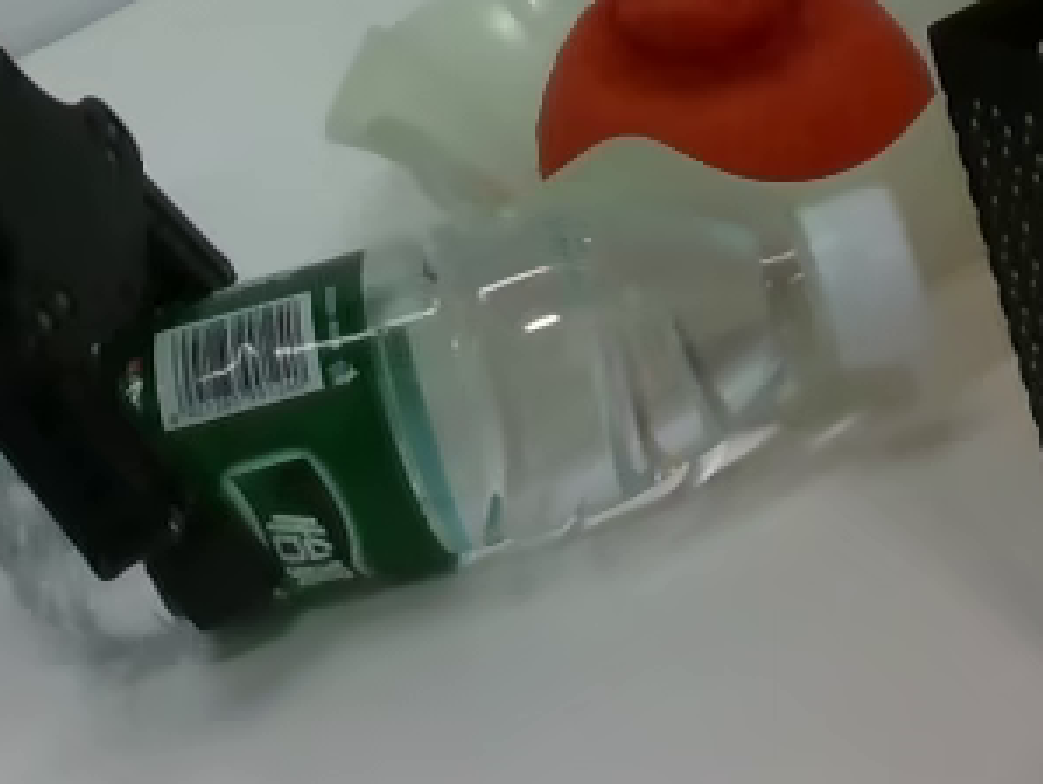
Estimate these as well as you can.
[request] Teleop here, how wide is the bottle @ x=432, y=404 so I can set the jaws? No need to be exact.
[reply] 6 centimetres
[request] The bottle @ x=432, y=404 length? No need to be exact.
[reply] 13 centimetres
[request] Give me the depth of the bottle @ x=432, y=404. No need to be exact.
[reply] 37 centimetres
